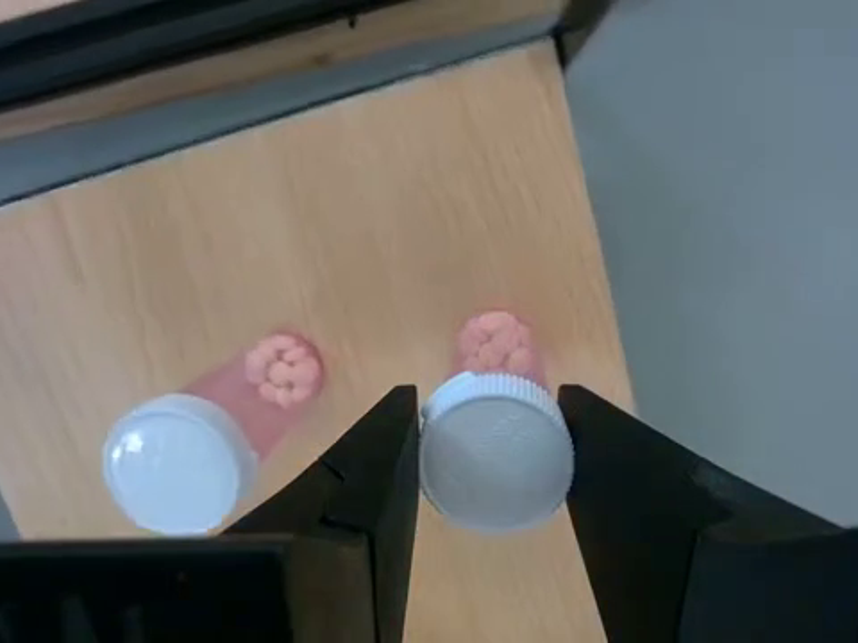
(1) For alignment with the pink bottle at 190,443, is a left correction of the hand required? Answer yes or no.
Solution: Yes
